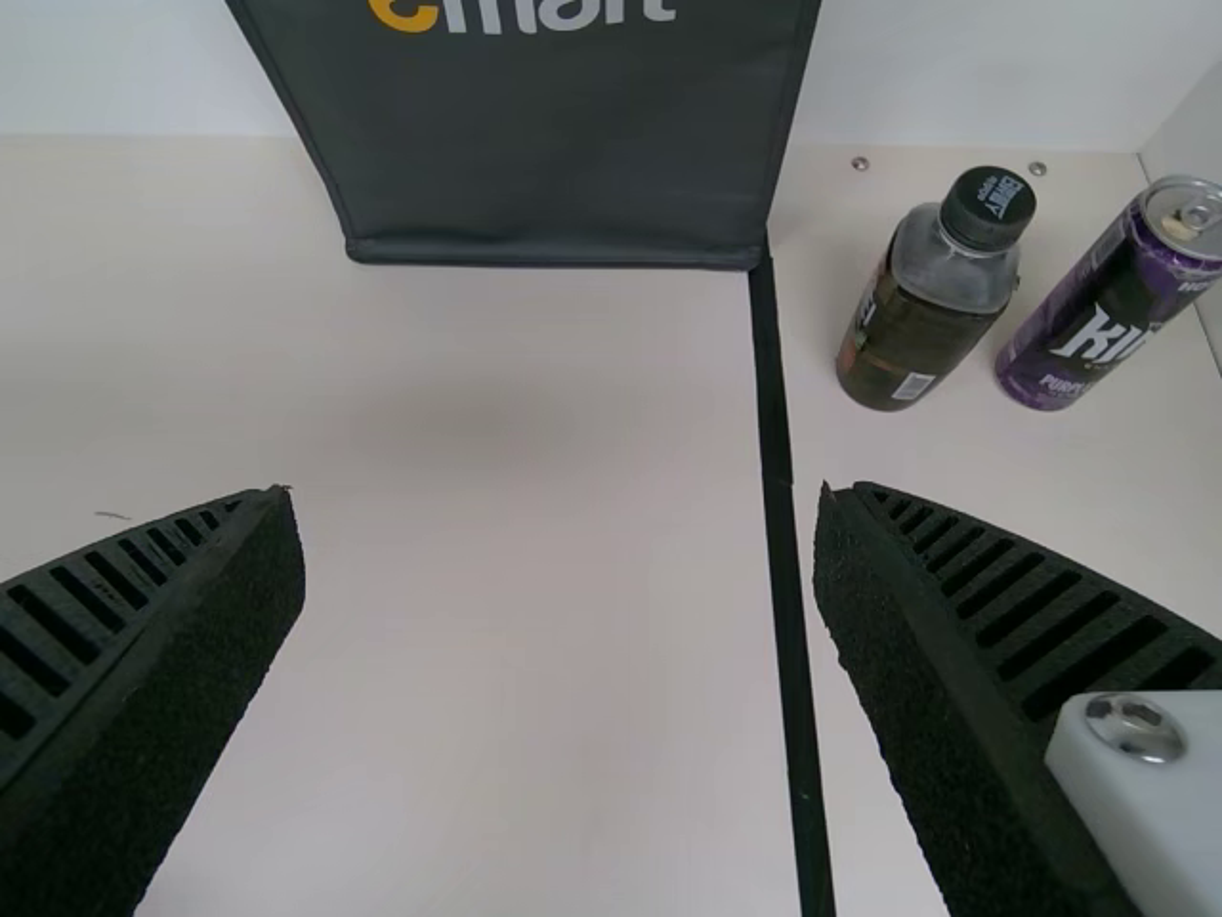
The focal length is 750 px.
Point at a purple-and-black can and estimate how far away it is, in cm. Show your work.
Location: (1117, 295)
Edges: (1081, 256), (1155, 331)
Span in the image = sqrt((1155 - 1081)^2 + (331 - 256)^2) = 105 px
Physical span: about 5.6 cm
Depth = focal length * physical span / span in the image = 750 * 5.6 / 105 = 40.0 cm
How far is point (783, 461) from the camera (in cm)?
47.9
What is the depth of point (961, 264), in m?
0.38
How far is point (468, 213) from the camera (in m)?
0.50
